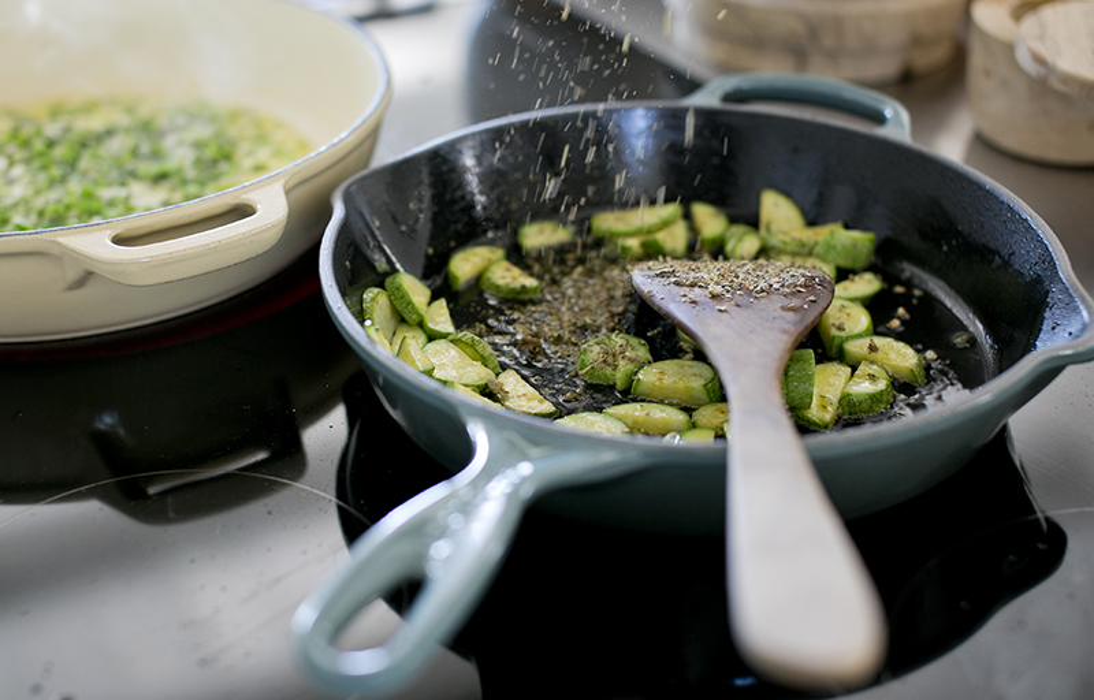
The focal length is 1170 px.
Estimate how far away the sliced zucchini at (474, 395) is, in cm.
41.9
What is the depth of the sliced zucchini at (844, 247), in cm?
50.5
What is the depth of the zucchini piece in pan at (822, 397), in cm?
42.0
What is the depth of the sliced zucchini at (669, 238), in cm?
52.5
